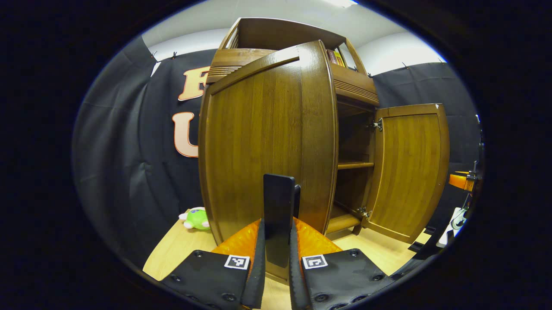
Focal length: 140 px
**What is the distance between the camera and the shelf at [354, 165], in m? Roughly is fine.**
Around 0.39 metres.

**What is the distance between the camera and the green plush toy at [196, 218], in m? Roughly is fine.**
Around 0.49 metres.

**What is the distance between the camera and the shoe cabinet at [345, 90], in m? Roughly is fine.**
Around 0.33 metres.

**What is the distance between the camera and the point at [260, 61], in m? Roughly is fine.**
Around 0.17 metres.

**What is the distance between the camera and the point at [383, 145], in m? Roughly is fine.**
Around 0.36 metres.

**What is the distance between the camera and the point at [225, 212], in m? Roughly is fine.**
Around 0.25 metres.

